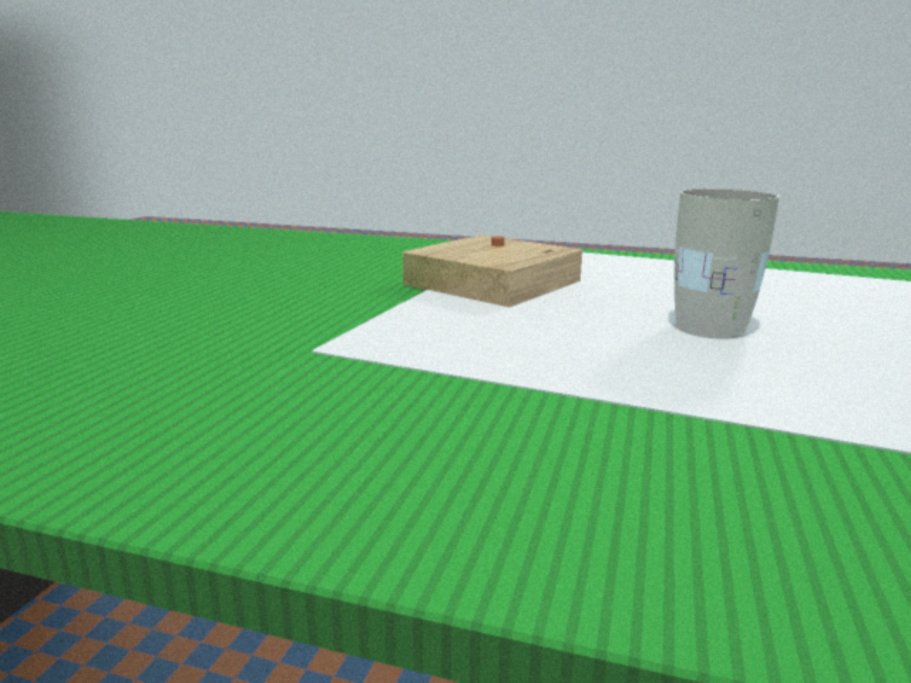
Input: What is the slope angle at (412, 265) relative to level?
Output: about 90 degrees
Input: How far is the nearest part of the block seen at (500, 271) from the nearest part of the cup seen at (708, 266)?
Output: about 13 cm
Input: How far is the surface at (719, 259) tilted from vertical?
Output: about 3 degrees
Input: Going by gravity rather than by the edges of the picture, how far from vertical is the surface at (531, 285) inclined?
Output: about 0 degrees
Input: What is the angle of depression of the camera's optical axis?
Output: about 19 degrees
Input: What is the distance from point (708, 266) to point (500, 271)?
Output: about 18 cm
